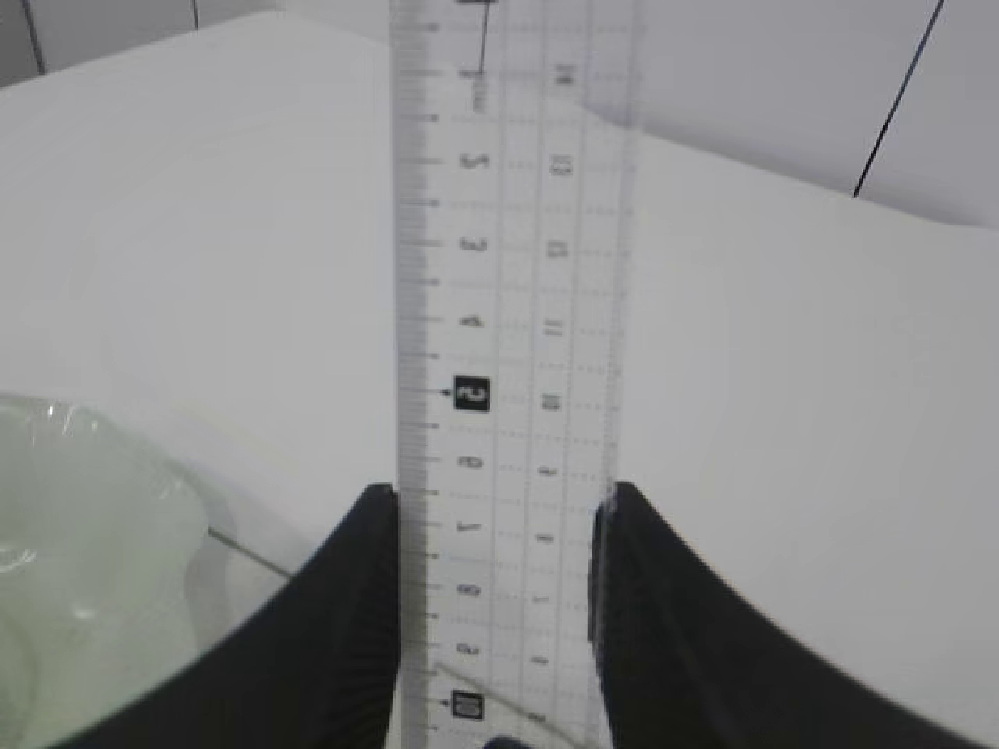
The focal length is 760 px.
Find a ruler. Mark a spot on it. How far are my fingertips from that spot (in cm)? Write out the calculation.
Where the fingertips would meet: at (495, 504), depth: about 12.1 cm
Ruler: at (519, 89), depth: about 10.0 cm
Ahead = object depth - fingertip depth = 10.0 - 12.1 = -2.1 cm
Right of the fingertips: about 0.3 cm
Down from the fingertips: about -5.9 cm
Distance = sqrt(ahead^2 + right^2 + down^2) = sqrt((-2.1)^2 + 0.3^2 + (-5.9)^2) = 6.3 cm
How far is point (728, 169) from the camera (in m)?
0.72
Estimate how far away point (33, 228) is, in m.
0.52
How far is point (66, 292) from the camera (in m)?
0.47
